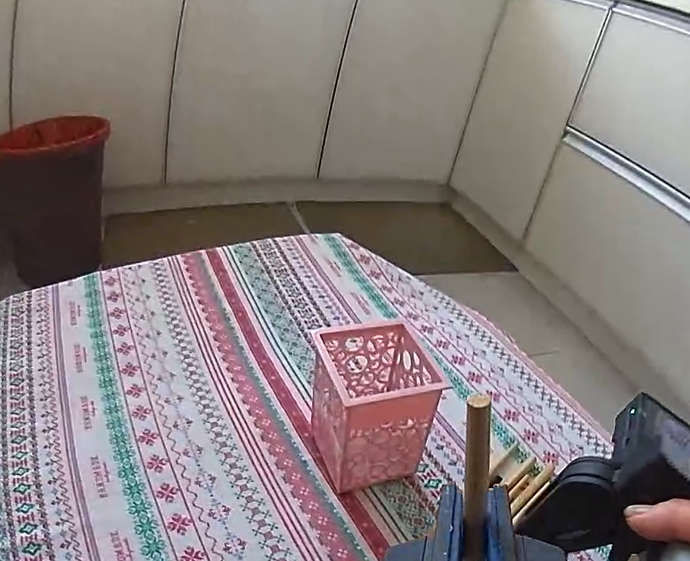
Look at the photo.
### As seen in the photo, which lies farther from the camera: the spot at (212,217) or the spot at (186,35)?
spot at (212,217)

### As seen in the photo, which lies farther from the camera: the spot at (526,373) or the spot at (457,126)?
spot at (457,126)

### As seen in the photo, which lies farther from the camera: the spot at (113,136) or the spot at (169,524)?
spot at (113,136)

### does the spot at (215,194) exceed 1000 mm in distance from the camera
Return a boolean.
true

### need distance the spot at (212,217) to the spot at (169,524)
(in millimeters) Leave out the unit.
1054

